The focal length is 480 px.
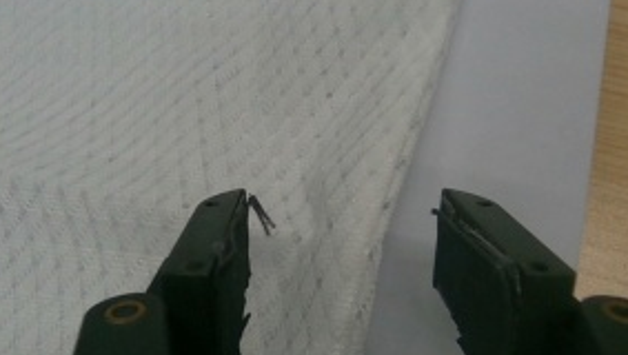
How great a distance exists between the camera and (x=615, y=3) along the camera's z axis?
17.0 centimetres

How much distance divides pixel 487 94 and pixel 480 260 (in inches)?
3.42

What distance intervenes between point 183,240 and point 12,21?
139 mm

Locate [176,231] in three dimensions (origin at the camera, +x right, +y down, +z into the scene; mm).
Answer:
(-36, 14, 125)

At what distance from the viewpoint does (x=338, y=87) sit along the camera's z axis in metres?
0.150

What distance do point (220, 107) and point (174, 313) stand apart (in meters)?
0.091

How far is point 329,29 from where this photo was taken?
15.6cm

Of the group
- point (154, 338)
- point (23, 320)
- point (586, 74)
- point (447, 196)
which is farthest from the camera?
point (586, 74)

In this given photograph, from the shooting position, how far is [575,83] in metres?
0.150

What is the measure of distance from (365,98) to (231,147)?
0.140ft

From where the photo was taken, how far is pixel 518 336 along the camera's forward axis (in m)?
0.070

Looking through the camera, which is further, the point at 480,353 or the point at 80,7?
the point at 80,7

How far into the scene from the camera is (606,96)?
158 millimetres

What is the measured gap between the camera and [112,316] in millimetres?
67

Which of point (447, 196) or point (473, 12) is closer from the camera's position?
point (447, 196)

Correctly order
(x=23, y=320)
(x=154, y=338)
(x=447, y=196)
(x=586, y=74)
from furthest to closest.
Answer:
(x=586, y=74) > (x=23, y=320) > (x=447, y=196) > (x=154, y=338)

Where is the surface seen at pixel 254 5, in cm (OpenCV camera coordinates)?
(-2.0, -5.7, 16.3)

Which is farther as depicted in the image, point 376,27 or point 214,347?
point 376,27

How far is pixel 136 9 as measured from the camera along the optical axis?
0.544 ft

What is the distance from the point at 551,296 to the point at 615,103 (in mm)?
115

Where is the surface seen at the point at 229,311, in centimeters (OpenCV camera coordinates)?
(-1.4, 2.2, 7.8)

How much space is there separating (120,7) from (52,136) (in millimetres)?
50

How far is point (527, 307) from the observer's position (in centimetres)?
6.9
